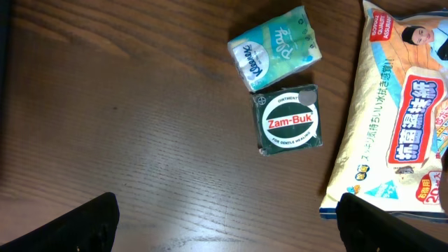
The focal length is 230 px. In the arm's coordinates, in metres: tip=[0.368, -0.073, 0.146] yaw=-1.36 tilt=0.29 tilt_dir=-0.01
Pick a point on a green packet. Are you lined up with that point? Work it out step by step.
Green packet: pixel (274, 51)
Going straight down, the gripper lands at: (215, 132)
Offset right in the picture ≈ 0.051 m
Offset up in the picture ≈ 0.081 m
Picture right, in the arm's axes = (cos(yaw), sin(yaw)) = (cos(-1.36), sin(-1.36)) = (0.209, -0.978)
Picture up, in the arm's axes = (-sin(yaw), cos(yaw)) = (0.978, 0.209)
Move = offset right · picture right + offset up · picture up = 0.051 · (0.209, -0.978) + 0.081 · (0.978, 0.209) = (0.090, -0.033) m
Goal = tip + move = (0.368, -0.073) + (0.090, -0.033) = (0.458, -0.106) m
Length of the move = √(0.090² + (-0.033)²) = 0.096 m
Lined up (within 0.02 m)? 0.096 ≥ 0.02, so no
